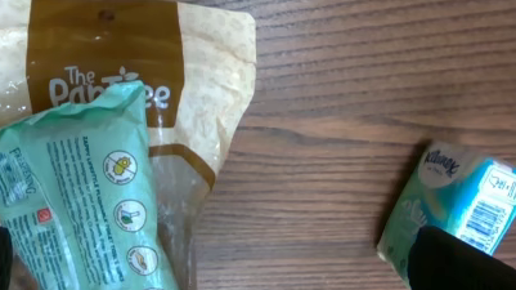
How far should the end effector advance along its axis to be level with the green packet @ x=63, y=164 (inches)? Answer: about 2.3 inches
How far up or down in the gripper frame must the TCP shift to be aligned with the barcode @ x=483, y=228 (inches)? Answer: 2.6 inches down
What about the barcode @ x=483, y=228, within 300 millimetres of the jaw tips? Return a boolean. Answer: true
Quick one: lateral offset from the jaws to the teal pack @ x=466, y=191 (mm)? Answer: 122 millimetres to the right
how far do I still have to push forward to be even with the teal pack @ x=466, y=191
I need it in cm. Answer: about 8.4 centimetres
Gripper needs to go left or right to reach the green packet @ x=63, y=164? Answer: left
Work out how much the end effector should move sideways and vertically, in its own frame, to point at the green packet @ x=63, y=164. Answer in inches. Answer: 2.1 inches to the left, then 0.8 inches down
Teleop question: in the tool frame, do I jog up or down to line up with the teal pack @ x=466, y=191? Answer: down
